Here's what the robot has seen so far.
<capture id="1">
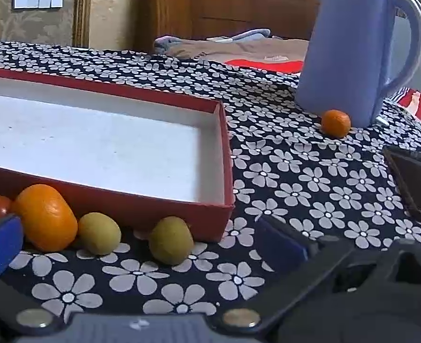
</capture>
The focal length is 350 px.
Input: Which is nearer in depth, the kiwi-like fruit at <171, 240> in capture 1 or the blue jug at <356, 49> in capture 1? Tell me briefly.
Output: The kiwi-like fruit is closest.
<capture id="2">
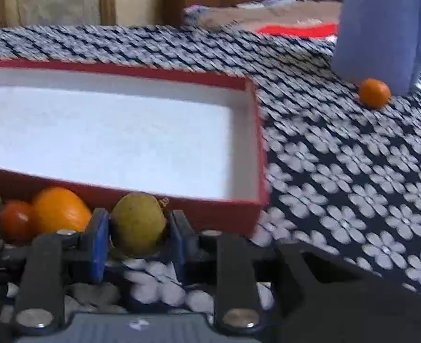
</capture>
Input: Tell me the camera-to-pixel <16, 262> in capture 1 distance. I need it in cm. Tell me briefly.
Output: Somewhere near 17.7 cm.
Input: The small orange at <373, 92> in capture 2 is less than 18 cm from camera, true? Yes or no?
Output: no
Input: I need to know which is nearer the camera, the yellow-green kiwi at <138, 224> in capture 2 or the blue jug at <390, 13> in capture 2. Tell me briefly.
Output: the yellow-green kiwi
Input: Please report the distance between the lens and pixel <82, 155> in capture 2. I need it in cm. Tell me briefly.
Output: 28.3 cm.
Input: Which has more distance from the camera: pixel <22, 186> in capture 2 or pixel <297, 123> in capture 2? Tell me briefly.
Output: The more distant is pixel <297, 123> in capture 2.
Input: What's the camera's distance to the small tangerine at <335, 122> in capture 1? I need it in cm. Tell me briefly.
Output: I'd say 46.4 cm.
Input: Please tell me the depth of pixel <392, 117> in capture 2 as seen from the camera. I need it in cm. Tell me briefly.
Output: Close to 40.5 cm.
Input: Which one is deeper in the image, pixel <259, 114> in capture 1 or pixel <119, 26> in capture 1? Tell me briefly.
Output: Pixel <119, 26> in capture 1 is deeper.
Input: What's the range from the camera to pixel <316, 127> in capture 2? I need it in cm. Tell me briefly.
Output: It's about 35.2 cm away.
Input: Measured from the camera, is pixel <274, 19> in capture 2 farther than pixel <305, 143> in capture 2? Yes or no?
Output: yes
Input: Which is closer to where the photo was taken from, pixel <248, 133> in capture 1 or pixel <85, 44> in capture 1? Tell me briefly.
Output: Pixel <248, 133> in capture 1 is closer.
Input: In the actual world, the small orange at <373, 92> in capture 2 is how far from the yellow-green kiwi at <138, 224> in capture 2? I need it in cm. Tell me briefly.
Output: Around 39.0 cm, point to point.
